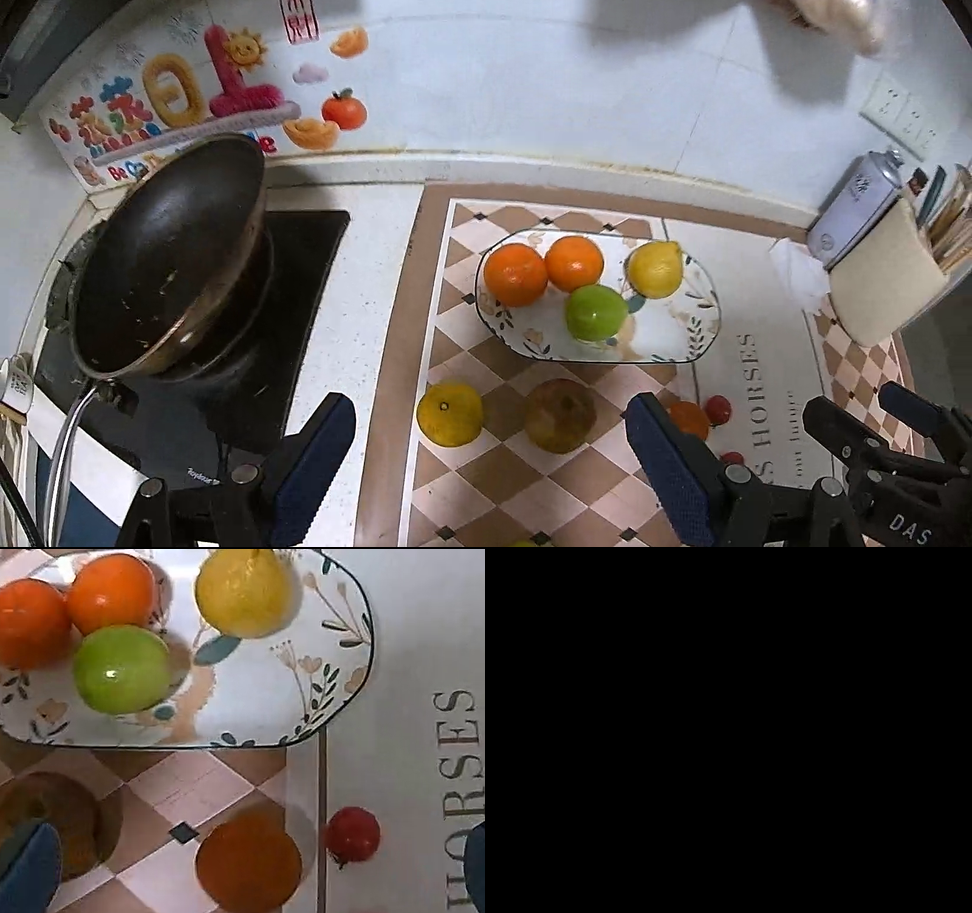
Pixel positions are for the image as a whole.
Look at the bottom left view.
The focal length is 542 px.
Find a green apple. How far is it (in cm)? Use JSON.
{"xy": [121, 667], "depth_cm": 30.4}
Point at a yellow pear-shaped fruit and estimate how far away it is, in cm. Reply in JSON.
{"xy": [243, 591], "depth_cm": 31.6}
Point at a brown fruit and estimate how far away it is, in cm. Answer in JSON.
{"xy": [55, 808], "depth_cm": 27.1}
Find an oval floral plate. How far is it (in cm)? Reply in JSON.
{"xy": [317, 685], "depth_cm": 33.8}
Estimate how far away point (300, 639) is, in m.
0.36
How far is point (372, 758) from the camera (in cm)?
32.4
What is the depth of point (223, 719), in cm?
33.4
